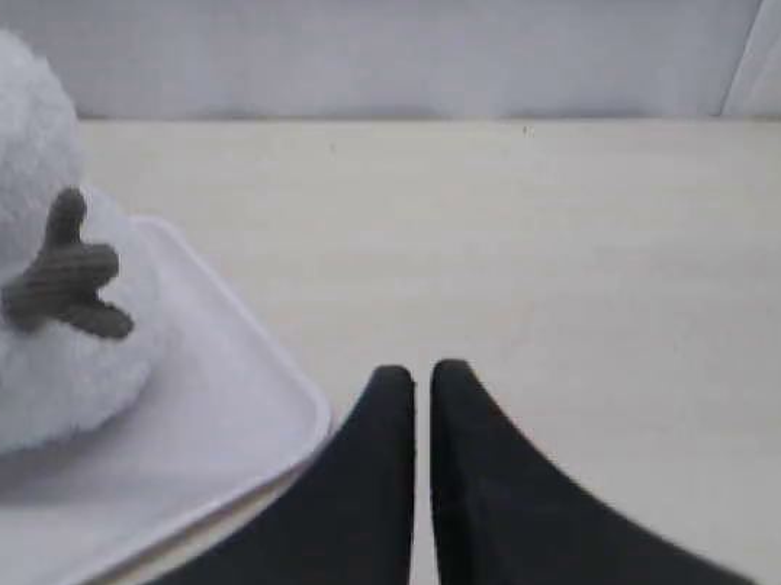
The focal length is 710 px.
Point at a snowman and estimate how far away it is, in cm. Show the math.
Location: (18, 235)
Endpoints: (47, 61), (47, 442)
Span in the image = 442 − 61 = 381 px
Actual span ≈ 17.2 cm
Distance = focal length × actual span ÷ span in the image = 710 × 17.2 ÷ 381 = 32.1 cm
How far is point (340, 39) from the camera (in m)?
0.652
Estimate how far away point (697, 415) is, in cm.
38.2
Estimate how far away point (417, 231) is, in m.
0.527
